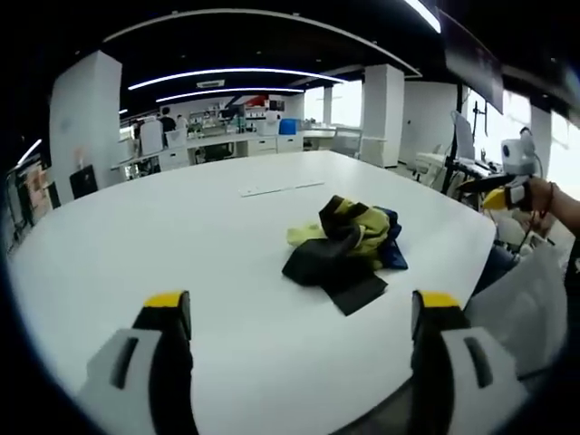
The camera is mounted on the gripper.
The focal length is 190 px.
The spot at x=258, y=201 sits 54 cm from the camera.
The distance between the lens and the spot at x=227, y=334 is 19 cm.
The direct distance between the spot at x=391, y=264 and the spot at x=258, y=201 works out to 39 cm.
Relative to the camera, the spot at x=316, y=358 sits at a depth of 17 cm.
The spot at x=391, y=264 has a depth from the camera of 30 cm.
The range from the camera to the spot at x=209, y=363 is 15 cm.
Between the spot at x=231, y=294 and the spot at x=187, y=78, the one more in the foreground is the spot at x=231, y=294.
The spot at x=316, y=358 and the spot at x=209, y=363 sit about 12 cm from each other.
